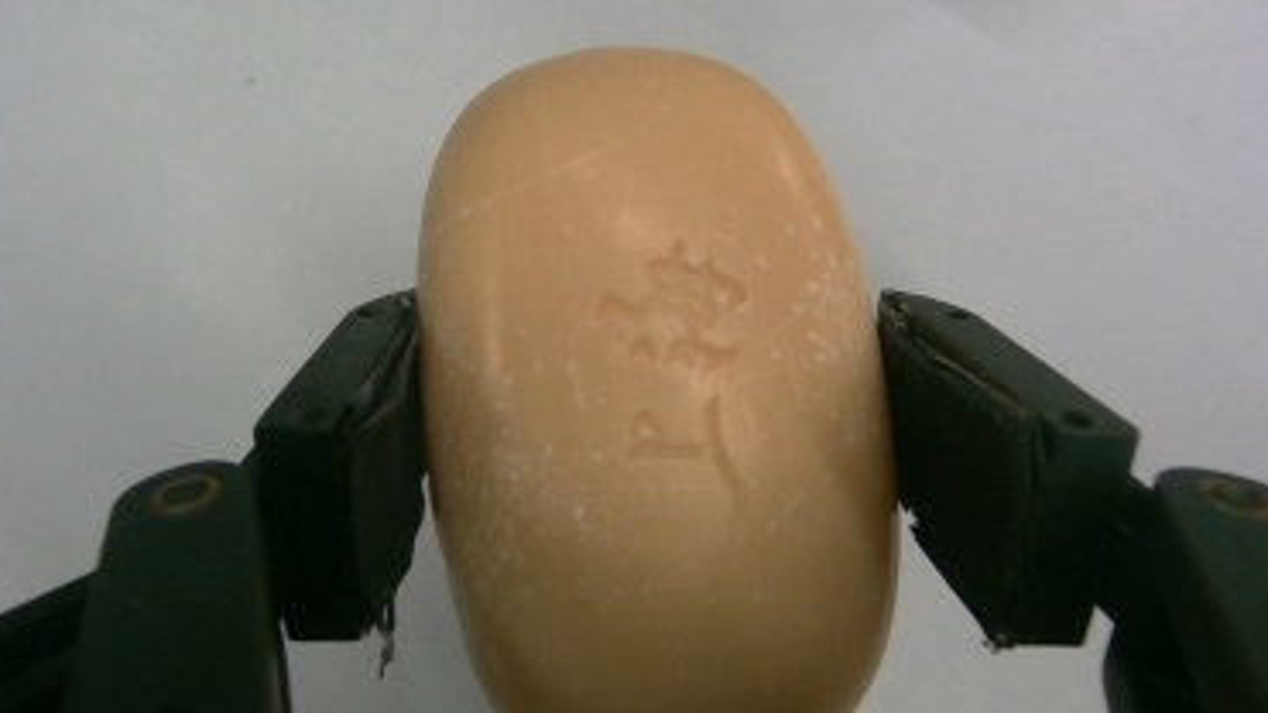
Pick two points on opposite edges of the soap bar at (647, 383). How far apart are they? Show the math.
True span ≈ 5.2 cm
Opposite edges: (427, 400), (878, 367)
Span in the image = √((878 − 427)² + (400 − 367)²) = 452 px
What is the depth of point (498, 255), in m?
0.083
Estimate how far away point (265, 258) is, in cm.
18.6
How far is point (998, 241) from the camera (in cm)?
20.6
